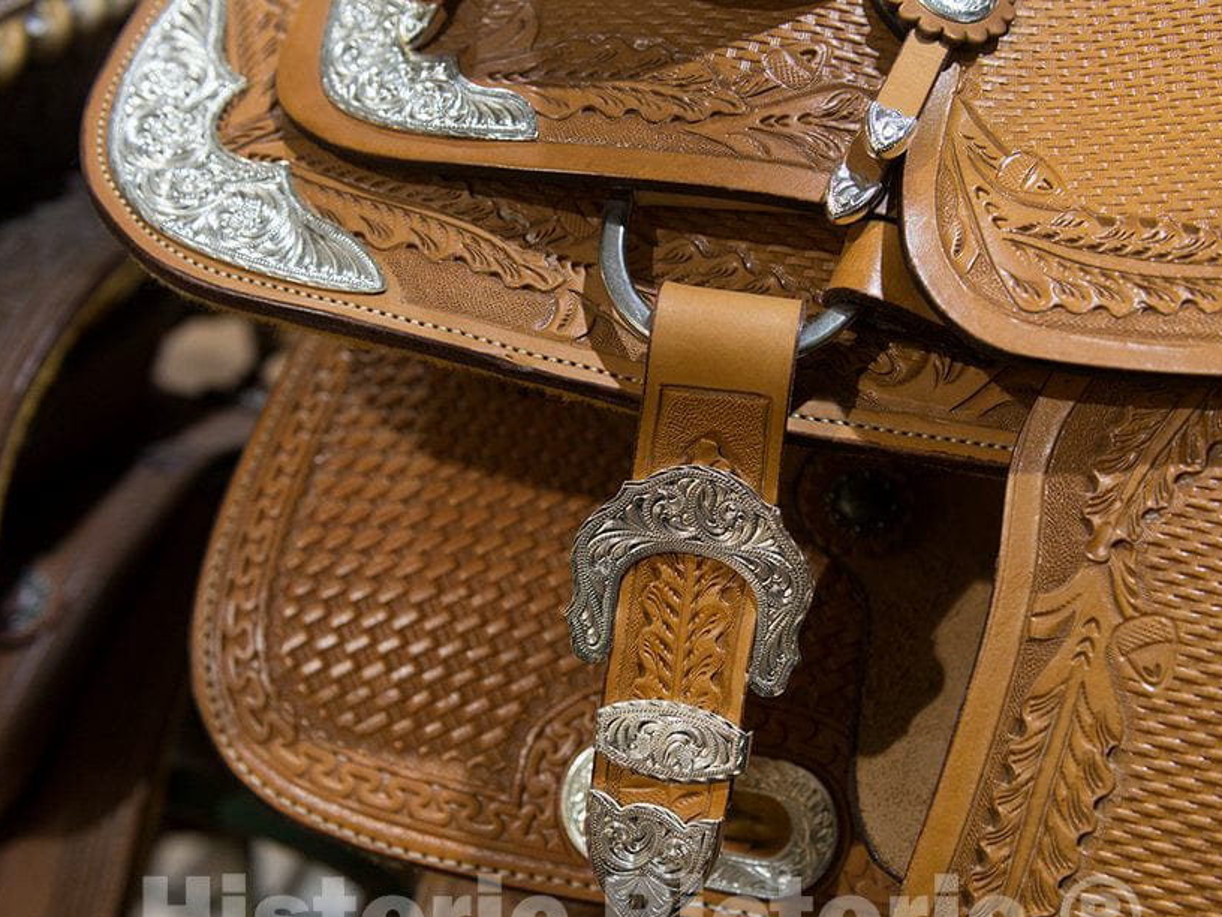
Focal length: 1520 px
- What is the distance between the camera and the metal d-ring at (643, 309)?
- 47.3 cm
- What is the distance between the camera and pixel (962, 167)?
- 46.1 cm
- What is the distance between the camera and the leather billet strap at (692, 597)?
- 46.2 cm
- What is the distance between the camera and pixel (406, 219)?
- 51.0 cm
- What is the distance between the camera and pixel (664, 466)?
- 46.3 cm
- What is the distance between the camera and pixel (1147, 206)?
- 45.3 cm
